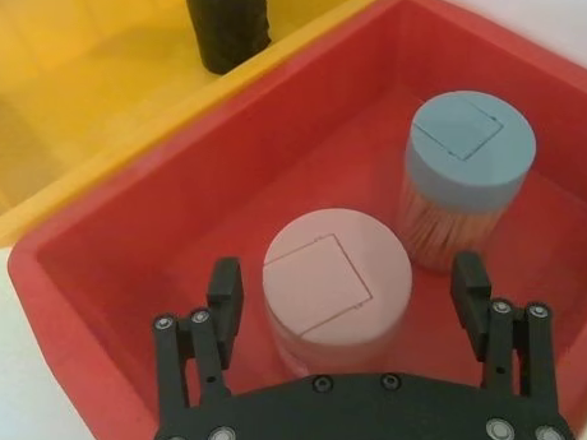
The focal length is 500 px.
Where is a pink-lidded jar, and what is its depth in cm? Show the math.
Pixel: (336, 281)
Edge pixels: (265, 296), (411, 285)
Size in the image = sqrt((411 - 265)^2 + (296 - 285)^2) = 146 px
Real size: about 4.7 cm
Depth = focal length * real size / size in the image = 500 * 4.7 / 146 = 16.1 cm
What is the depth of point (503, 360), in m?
0.133
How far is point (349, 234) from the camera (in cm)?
17.2
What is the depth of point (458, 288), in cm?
16.2
